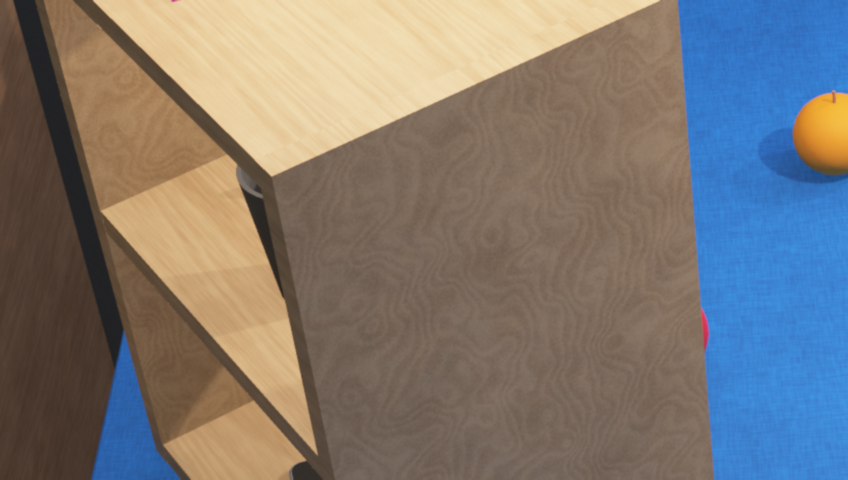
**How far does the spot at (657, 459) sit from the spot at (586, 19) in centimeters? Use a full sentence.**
The direct distance between the spot at (586, 19) and the spot at (657, 459) works out to 31cm.

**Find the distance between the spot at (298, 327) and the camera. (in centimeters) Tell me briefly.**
The spot at (298, 327) appears at a camera distance of 125cm.

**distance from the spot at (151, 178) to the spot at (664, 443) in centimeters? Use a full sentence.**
A string stretched from the spot at (151, 178) to the spot at (664, 443) would measure 37cm.

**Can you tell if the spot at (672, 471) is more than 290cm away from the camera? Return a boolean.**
false

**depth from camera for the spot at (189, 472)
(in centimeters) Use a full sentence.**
By my estimate, the spot at (189, 472) is 163cm from the camera.

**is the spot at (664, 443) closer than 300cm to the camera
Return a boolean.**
true

